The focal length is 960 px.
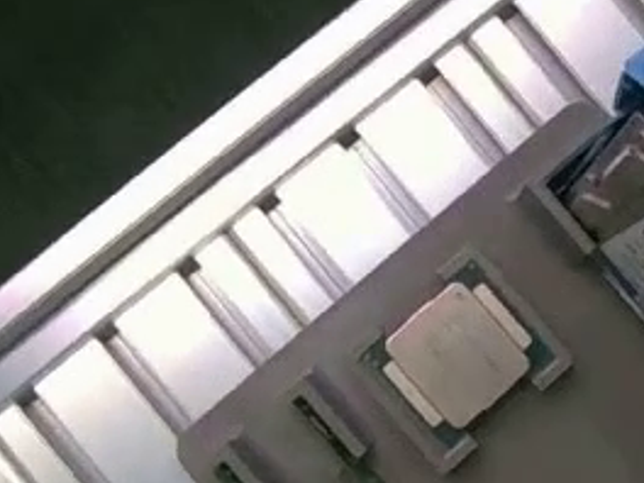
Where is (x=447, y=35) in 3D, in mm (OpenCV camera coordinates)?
(50, -81, 382)

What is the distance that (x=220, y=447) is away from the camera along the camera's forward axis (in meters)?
0.345

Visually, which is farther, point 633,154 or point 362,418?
point 362,418

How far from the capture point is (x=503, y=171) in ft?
1.203

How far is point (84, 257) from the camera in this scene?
388 millimetres

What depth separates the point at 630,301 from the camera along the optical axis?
0.341 meters

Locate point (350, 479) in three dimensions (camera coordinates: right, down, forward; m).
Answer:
(0.011, 0.089, 0.357)

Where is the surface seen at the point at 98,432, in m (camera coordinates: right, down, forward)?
(-0.085, 0.074, 0.379)

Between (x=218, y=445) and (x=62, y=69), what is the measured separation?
1024 millimetres

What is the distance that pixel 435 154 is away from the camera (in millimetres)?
376

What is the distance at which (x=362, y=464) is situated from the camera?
354mm

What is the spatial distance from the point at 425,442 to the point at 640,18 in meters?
0.187

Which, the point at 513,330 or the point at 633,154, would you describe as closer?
the point at 633,154

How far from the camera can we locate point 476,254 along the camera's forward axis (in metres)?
0.351

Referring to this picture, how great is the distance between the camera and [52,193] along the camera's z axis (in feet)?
4.203

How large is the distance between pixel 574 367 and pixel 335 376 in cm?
9.0

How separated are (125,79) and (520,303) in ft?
3.356

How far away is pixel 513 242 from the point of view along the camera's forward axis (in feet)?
1.184

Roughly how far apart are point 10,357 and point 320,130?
0.148 m

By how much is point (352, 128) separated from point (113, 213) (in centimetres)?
9.8

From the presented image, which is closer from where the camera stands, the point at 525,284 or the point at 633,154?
the point at 633,154
